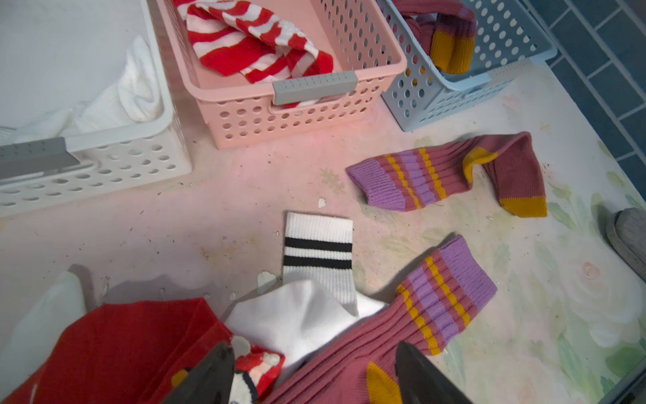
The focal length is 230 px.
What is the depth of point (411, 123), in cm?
29.5
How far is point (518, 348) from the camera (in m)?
0.26
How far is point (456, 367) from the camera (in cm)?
23.6
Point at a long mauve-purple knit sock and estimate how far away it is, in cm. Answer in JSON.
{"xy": [445, 292], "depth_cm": 24.8}
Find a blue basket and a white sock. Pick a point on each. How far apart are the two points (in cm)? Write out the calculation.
Blue basket: at (427, 94), depth ≈ 25.4 cm
White sock: at (317, 258), depth ≈ 23.3 cm
Offset in the image plane ≈ 21.0 cm
Depth offset = 25.4 - 23.3 = 2.1 cm
Distance = sqrt(offset in the image plane^2 + depth offset^2) = sqrt(21.0^2 + 2.1^2) = 21.1 cm
